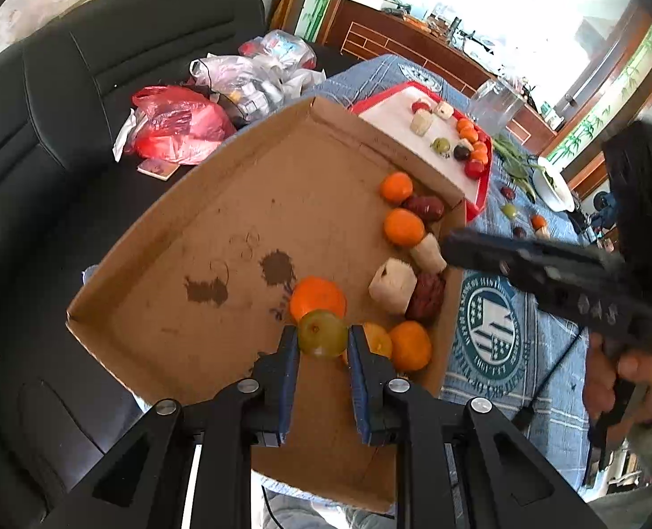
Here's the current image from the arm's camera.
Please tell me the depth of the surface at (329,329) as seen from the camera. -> around 110mm
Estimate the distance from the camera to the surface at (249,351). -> around 154mm
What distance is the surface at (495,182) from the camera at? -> around 406mm
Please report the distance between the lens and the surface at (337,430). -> around 150mm
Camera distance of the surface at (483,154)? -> around 366mm
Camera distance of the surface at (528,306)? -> around 283mm
